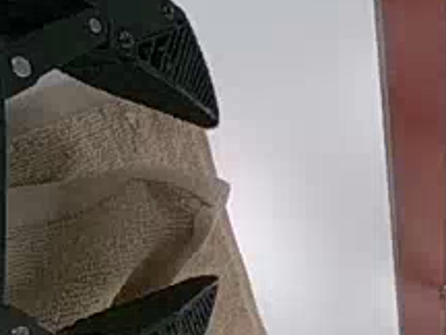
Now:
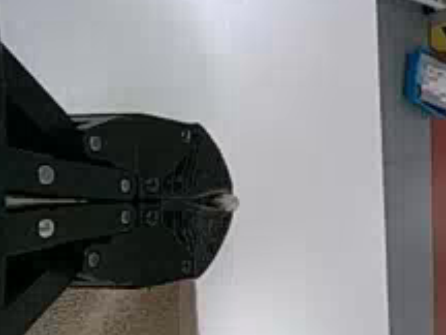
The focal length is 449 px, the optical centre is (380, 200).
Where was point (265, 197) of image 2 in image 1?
[272, 65]
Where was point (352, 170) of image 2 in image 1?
[348, 26]
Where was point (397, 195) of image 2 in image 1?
hidden
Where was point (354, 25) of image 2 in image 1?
out of view
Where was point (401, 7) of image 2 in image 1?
out of view
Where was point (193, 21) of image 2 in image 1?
out of view
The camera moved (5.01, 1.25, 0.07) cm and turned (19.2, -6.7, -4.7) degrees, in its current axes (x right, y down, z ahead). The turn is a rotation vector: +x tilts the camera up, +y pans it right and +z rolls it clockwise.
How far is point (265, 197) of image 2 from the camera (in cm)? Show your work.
Same point in image 1: (272, 65)
Lens distortion: small
Corrected for the turn = (272, 65) rotated by (-19.2, 6.7, 4.7) degrees = (335, 215)
Parallax in x = 335 − 265 = 70 px
Pixels from centre = 335 − 380 = -45 px
Depth = (focal length × move right − pixels from centre × move ahead) ÷ parallax = (449 × 5.01 − (-45) × 0.07) ÷ 70 = (2249.49 − (-3.15)) ÷ 70 = 2252.64 ÷ 70 = 32.2 cm
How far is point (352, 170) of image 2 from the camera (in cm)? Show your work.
Same point in image 1: (348, 26)
Lens distortion: small
Corrected for the turn = (348, 26) rotated by (-19.2, 6.7, 4.7) degrees = (409, 185)
Parallax in x = 409 − 352 = 57 px
Pixels from centre = 409 − 380 = 29 px
Depth = (focal length × move right − pixels from centre × move ahead) ÷ parallax = (449 × 5.01 − 29 × 0.07) ÷ 57 = (2249.49 − 2.03) ÷ 57 = 2247.46 ÷ 57 = 39.4 cm
